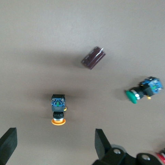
Prompt: Looking at the image, is the green-capped button at (x=143, y=90) situated on the gripper's left or right?
a) left
b) right
Response: b) right

Prompt: how far up or down should you move the gripper, in its own frame, to line up on the green-capped button at (x=143, y=90)?
a) up 0.023 m
b) down 0.023 m
Response: a) up 0.023 m

Prompt: How far must the jaws travel forward to reach the level of the green-capped button at (x=143, y=90)?
a) 0.238 m
b) 0.165 m
Response: b) 0.165 m

